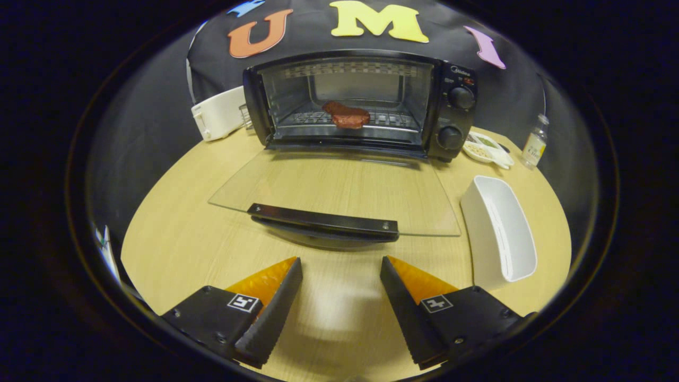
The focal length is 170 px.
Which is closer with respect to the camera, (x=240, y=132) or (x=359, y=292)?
(x=359, y=292)

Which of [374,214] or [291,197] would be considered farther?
[291,197]

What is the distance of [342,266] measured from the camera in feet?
0.468

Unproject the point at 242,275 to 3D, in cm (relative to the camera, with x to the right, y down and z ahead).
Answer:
(-10.3, 9.4, 13.0)

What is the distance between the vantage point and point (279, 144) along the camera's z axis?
270mm

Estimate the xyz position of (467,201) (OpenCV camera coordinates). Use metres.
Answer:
(0.151, 0.011, 0.169)

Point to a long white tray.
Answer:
(502,231)

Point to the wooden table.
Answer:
(175, 239)

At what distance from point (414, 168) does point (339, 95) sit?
31.6 cm

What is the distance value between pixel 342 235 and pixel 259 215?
0.260 ft

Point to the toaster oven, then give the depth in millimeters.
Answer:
(360, 103), 388 millimeters

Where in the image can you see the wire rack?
(387, 119)

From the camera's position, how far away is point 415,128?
24.6cm

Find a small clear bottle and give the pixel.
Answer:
(535, 140)

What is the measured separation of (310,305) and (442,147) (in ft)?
0.934

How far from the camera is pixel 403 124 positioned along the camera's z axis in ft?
0.918

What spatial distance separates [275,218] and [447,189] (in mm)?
225

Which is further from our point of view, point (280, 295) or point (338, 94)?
point (338, 94)

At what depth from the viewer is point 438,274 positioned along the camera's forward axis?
0.416ft

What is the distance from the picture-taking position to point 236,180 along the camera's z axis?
251 mm

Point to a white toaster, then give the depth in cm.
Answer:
[219,112], 34.2 cm

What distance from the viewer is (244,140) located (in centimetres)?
37.5

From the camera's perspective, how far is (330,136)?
263mm
